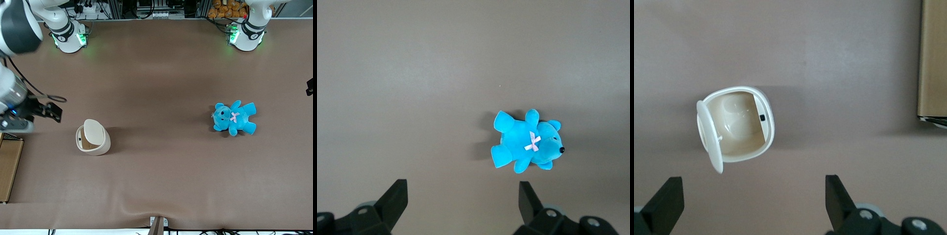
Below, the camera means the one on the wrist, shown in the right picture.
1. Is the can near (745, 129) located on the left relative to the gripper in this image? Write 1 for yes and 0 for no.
1
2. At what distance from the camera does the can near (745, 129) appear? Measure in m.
around 0.530 m
